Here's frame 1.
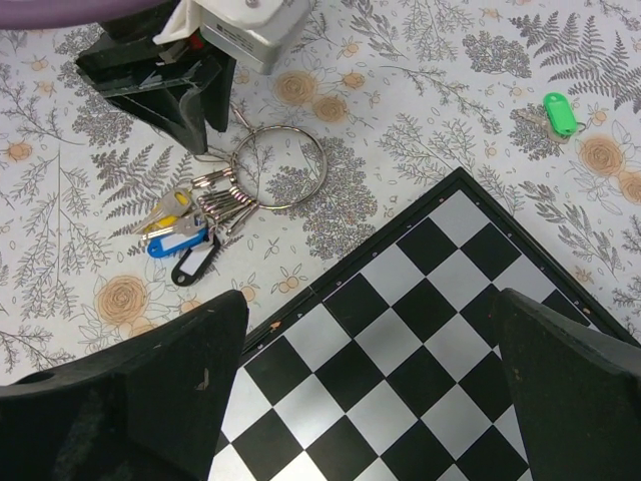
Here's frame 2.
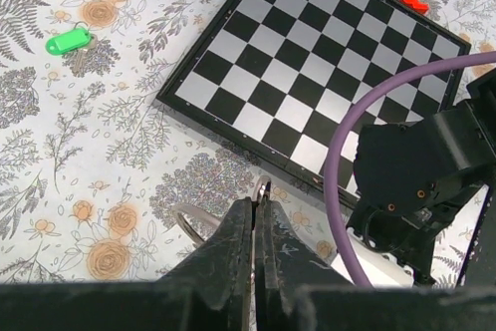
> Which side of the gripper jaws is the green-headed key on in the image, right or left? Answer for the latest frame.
Left.
